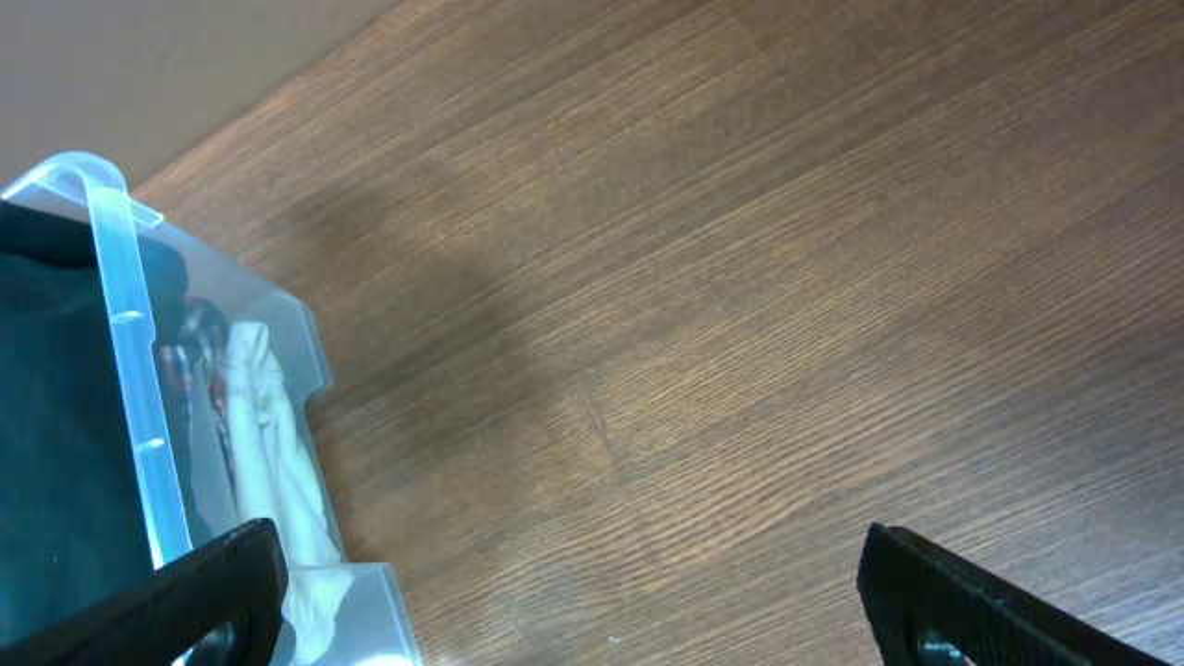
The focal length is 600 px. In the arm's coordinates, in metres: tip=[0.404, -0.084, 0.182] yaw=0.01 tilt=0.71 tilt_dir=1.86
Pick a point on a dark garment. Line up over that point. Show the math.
Dark garment: at (76, 557)
Going straight down, the gripper lands at: (684, 508)
Gap right in the image ≈ -0.176 m
Gap up in the image ≈ -0.013 m
Image right, in the arm's axes = (cos(yaw), sin(yaw)) = (cos(0.01), sin(0.01)) = (1.000, 0.010)
Image up, in the arm's axes = (-sin(yaw), cos(yaw)) = (-0.010, 1.000)
Move = gap right × image right + gap up × image up = -0.176 × (1.000, 0.010) + (-0.013) × (-0.010, 1.000) = (-0.176, -0.015) m
Target = tip + move = (0.404, -0.084) + (-0.176, -0.015) = (0.228, -0.099) m
Distance to move = √((-0.176)² + (-0.015)²) = 0.177 m
Already lined up (within 0.02 m)? 0.177 ≥ 0.02, so no
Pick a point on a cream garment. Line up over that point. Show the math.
Cream garment: at (278, 489)
Going straight down, the gripper lands at: (684, 508)
Gap right in the image ≈ -0.181 m
Gap up in the image ≈ 0.007 m
Image right, in the arm's axes = (cos(yaw), sin(yaw)) = (cos(0.01), sin(0.01)) = (1.000, 0.010)
Image up, in the arm's axes = (-sin(yaw), cos(yaw)) = (-0.010, 1.000)
Move = gap right × image right + gap up × image up = -0.181 × (1.000, 0.010) + 0.007 × (-0.010, 1.000) = (-0.181, 0.005) m
Target = tip + move = (0.404, -0.084) + (-0.181, 0.005) = (0.223, -0.079) m
Distance to move = √((-0.181)² + 0.005²) = 0.181 m
Already lined up (within 0.02 m)? 0.181 ≥ 0.02, so no
